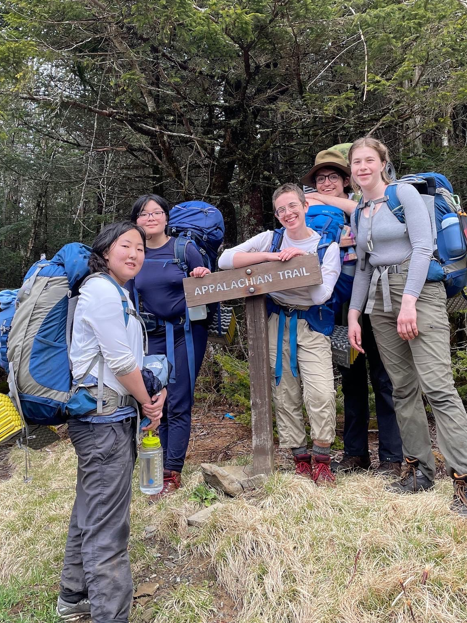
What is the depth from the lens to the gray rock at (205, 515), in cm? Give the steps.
Opposite edges: (187, 524), (222, 505)
True size across the line of sight ~ 29.1 cm
Size in pixels = sqrt((222 - 187)**2 + (524 - 505)**2) = 40 px
Focal length ~ 510 px
Distance = focal length * true size / size in pixels = 510 * 29.1 / 40 = 371.0 cm
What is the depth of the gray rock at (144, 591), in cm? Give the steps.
Opposite edges: (134, 591), (159, 587)
True size across the line of sight ~ 15.6 cm
Size in pixels = sqrt((159 - 134)**2 + (591 - 587)**2) = 25 px
Distance = focal length * true size / size in pixels = 510 * 15.6 / 25 = 318.2 cm
